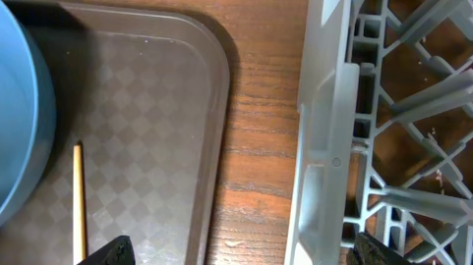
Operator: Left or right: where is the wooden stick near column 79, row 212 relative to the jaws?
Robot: Left
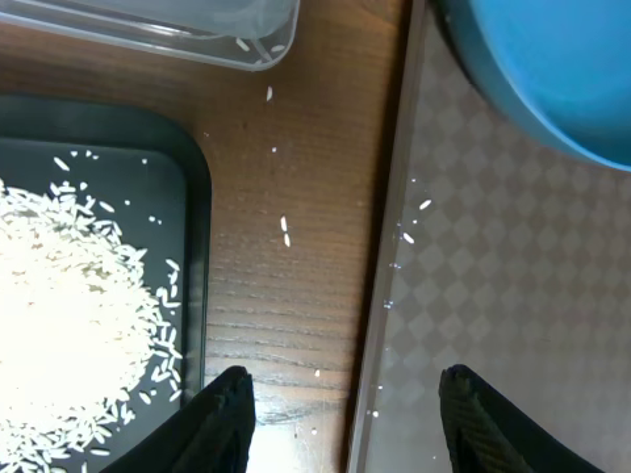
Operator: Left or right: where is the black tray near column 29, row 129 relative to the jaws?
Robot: Left
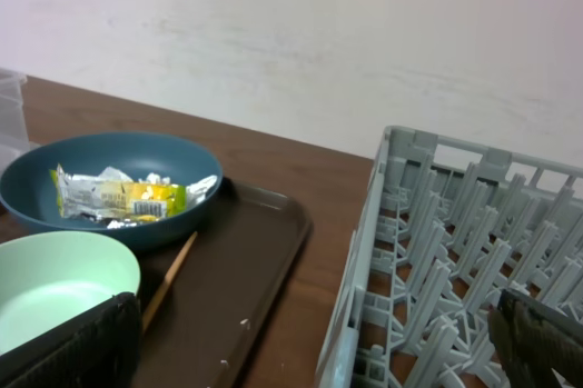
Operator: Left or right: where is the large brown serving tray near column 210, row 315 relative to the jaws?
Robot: Left
